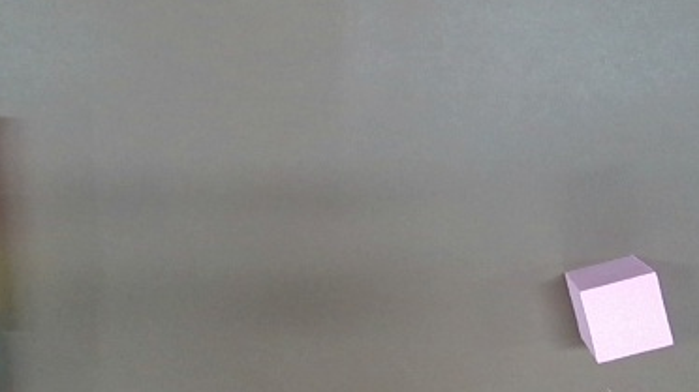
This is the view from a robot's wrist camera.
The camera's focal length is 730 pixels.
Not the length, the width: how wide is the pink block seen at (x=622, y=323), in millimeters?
A gripper closing on the pink block seen at (x=622, y=323) needs an opening of about 66 mm.

